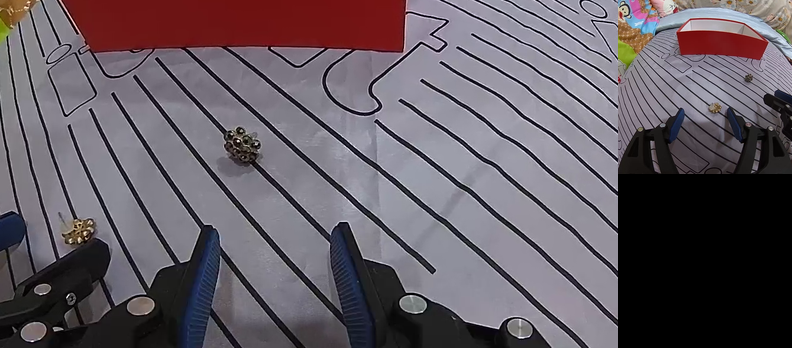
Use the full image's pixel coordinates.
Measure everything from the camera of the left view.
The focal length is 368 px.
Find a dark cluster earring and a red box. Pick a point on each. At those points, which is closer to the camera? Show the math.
Dark cluster earring: at (242, 146), depth ≈ 16.6 cm
Red box: at (242, 3), depth ≈ 19.3 cm
Depths: 16.6 < 19.3
Answer: dark cluster earring
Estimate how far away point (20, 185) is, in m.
0.197
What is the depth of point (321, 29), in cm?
19.6
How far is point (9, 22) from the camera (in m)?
0.402
